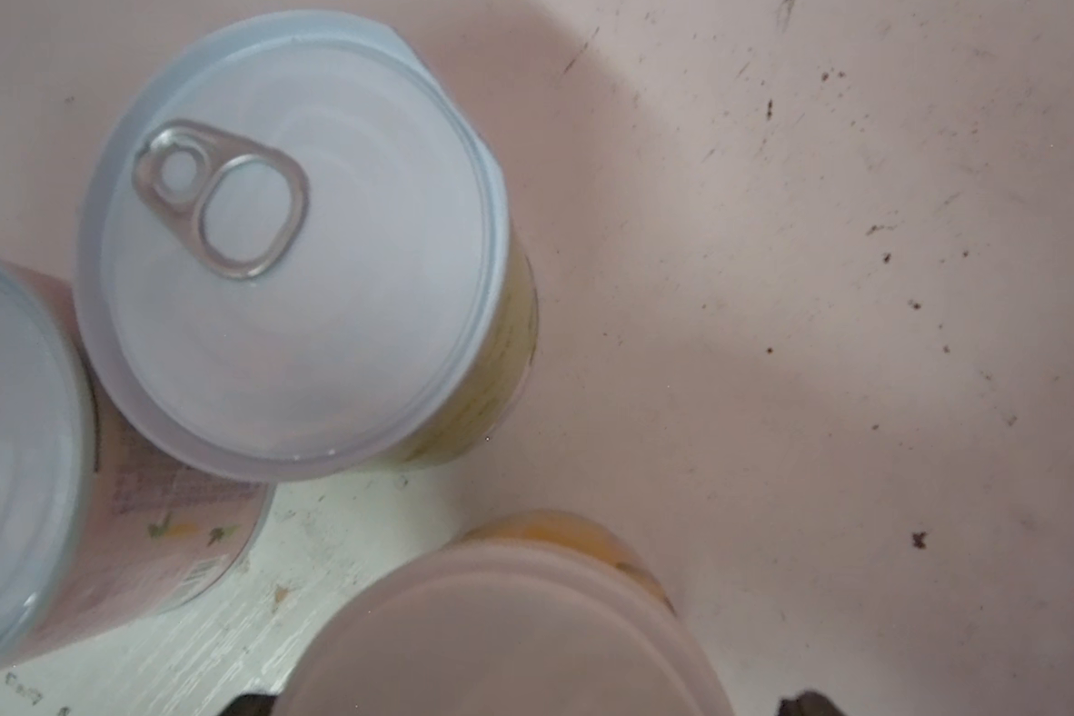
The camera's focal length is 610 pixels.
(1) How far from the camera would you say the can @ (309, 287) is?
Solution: 0.105 meters.
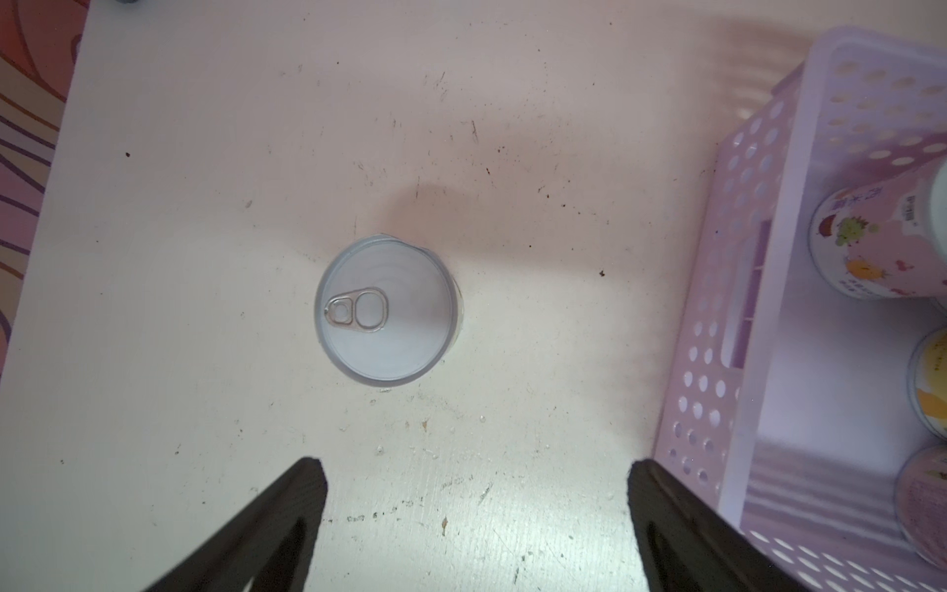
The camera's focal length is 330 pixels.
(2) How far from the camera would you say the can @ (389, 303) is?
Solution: 0.175 meters.
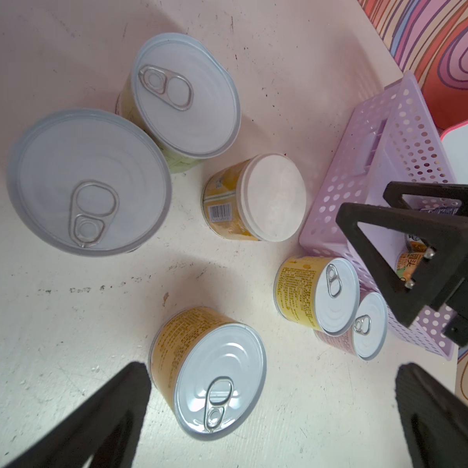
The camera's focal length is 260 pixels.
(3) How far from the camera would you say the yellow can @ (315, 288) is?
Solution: 0.250 meters.
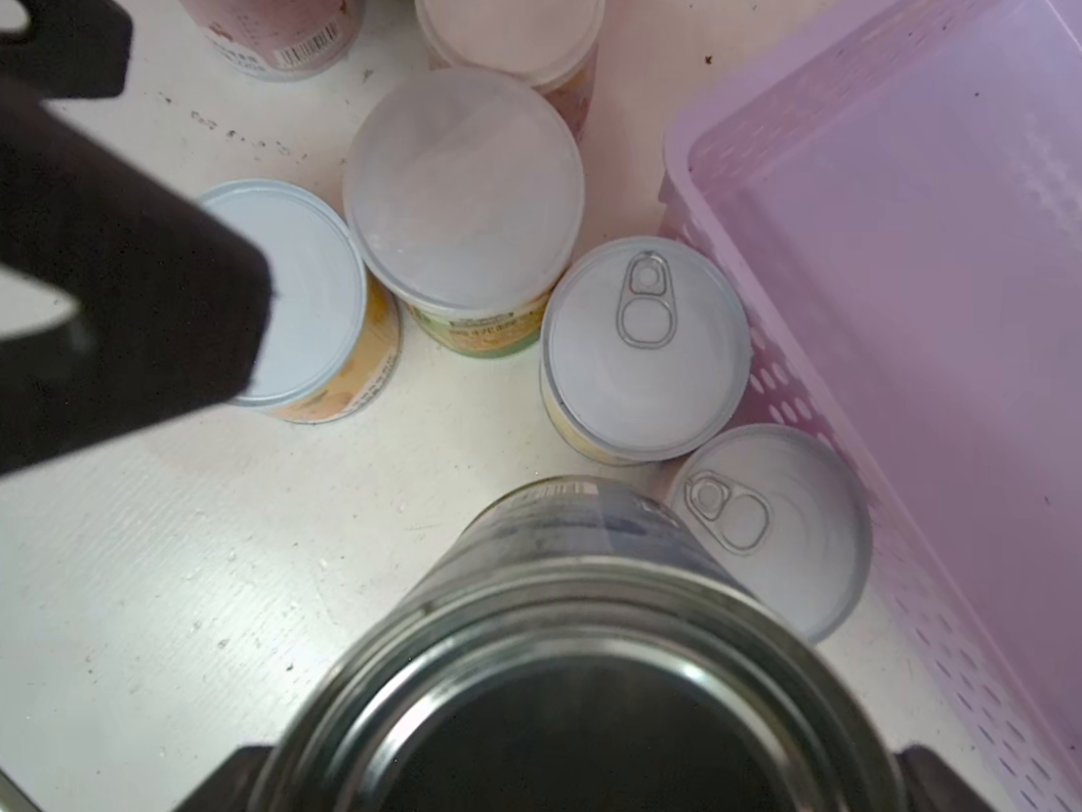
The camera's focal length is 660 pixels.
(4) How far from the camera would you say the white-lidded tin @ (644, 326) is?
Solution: 0.235 meters.
